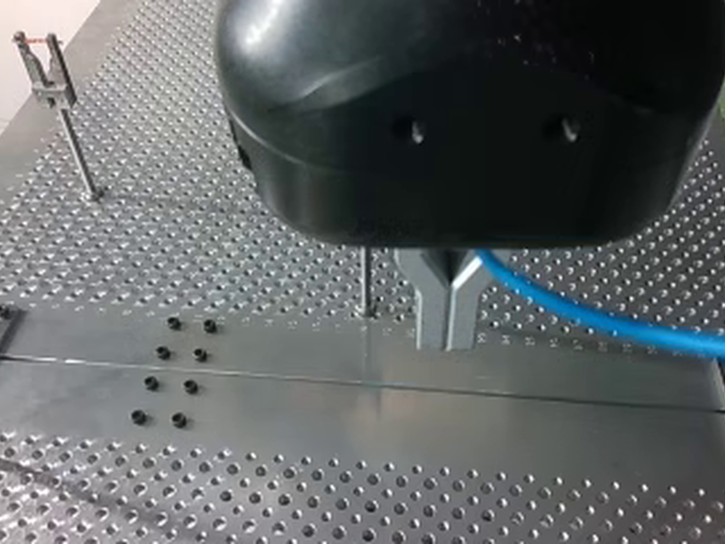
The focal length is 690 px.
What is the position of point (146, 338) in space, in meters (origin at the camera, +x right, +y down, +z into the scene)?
(-0.177, 0.055, 0.572)

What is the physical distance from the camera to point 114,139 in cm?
76.0

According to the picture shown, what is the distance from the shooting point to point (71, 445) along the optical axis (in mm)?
505

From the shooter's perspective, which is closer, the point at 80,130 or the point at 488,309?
the point at 488,309

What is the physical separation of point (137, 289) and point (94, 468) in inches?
6.75

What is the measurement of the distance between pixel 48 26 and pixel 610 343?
1.635 m

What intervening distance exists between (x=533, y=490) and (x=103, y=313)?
376mm

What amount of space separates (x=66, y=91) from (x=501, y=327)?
0.422m

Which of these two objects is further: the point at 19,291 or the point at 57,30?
the point at 57,30

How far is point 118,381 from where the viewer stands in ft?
1.781

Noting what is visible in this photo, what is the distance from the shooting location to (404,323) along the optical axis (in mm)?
583

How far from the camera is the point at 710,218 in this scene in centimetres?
67.2

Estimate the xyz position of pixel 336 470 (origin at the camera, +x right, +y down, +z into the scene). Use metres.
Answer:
(-0.019, 0.141, 0.489)

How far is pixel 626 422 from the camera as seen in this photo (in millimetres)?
513

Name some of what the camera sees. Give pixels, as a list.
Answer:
- blue cable [678, 338]

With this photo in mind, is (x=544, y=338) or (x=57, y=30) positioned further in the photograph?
(x=57, y=30)

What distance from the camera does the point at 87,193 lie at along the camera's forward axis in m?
0.697

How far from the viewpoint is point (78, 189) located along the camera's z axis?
2.304 feet
